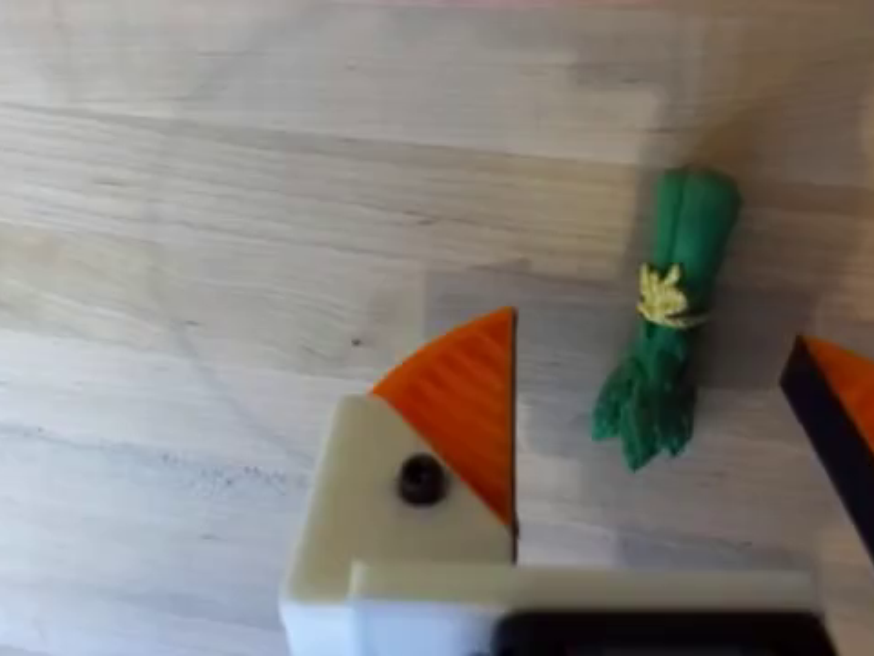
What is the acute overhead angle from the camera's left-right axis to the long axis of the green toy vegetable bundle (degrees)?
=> 86 degrees
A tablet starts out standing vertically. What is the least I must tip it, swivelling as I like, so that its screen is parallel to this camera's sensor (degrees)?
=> 66 degrees
